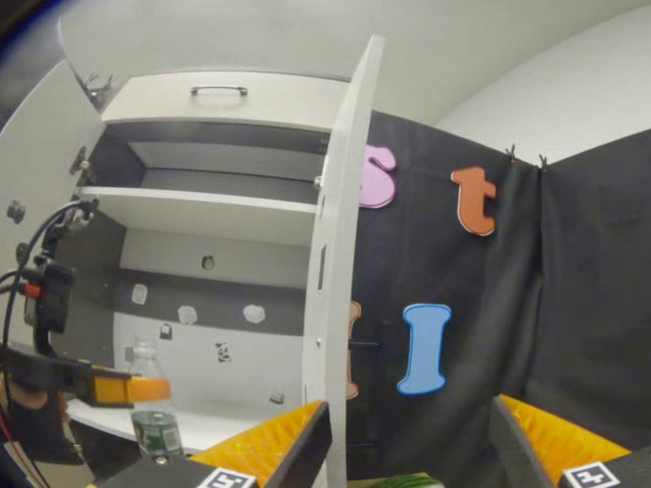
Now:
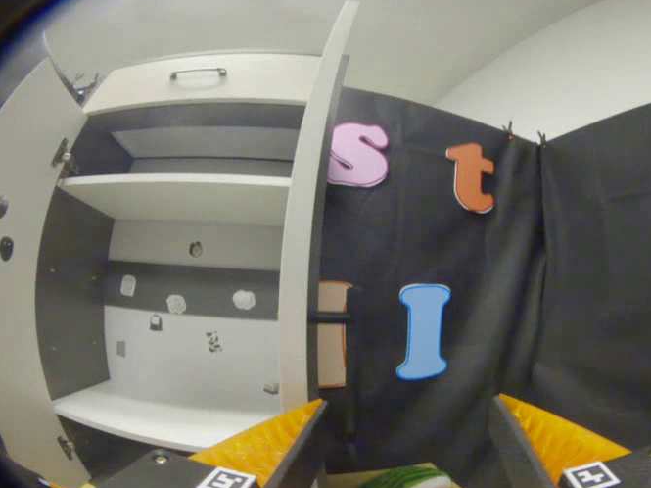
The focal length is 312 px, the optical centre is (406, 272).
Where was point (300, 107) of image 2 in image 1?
[320, 132]
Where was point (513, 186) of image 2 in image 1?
[514, 210]
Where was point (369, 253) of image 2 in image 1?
[375, 272]
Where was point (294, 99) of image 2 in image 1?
[313, 124]
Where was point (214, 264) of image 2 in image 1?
[226, 277]
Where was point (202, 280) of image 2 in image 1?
[213, 293]
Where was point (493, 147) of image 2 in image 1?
[496, 171]
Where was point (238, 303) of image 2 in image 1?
[248, 316]
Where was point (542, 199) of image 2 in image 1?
[541, 222]
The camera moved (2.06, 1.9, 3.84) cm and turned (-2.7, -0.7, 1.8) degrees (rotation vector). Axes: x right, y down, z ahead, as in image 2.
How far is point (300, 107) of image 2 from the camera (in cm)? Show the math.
Same point in image 1: (320, 132)
Lens distortion: too large to triangulate
Depth by eye: about 42.5 cm
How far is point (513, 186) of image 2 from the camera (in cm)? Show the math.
Same point in image 1: (514, 210)
Lens distortion: too large to triangulate
Depth by eye: about 100.6 cm
